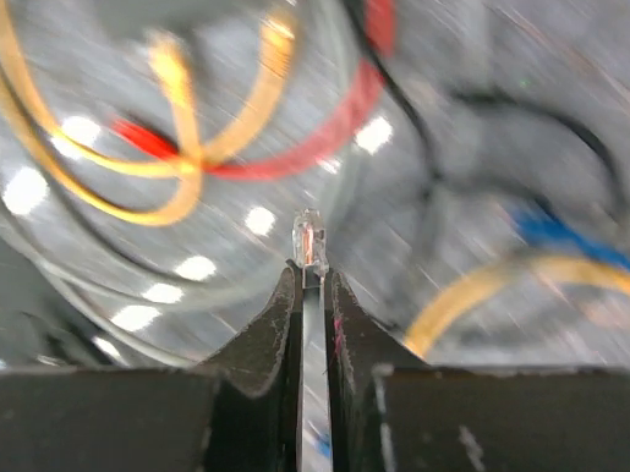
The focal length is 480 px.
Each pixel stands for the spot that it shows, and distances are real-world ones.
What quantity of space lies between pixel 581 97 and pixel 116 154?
0.271 m

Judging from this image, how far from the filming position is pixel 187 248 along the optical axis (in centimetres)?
32.5

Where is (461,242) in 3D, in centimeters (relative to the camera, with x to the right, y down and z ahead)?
(8.4, 0.4, 27.4)

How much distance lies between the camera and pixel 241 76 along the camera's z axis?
0.265 meters

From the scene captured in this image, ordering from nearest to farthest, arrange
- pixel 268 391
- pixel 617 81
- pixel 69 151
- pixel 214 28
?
pixel 268 391
pixel 617 81
pixel 214 28
pixel 69 151

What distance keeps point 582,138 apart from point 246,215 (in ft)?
0.635

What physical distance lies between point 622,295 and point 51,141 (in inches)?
14.31

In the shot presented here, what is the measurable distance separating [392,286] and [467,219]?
0.208ft

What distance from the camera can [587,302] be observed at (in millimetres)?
270

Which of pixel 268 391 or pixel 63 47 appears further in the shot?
pixel 63 47

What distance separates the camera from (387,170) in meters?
0.267

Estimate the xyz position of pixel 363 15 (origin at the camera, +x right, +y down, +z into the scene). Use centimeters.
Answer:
(2.5, -11.2, 23.6)

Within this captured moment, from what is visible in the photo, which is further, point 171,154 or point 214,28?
point 171,154

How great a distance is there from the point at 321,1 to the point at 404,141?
83mm

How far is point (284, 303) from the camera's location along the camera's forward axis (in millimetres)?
113

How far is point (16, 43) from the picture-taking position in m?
0.292

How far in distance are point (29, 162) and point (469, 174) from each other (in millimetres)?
290

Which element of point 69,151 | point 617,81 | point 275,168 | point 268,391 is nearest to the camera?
point 268,391

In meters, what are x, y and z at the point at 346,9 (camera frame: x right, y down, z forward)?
(0.016, -0.114, 0.235)

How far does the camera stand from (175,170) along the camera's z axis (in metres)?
0.302

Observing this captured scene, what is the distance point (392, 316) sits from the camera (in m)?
0.307

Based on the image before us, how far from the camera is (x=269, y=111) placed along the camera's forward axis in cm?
27.0
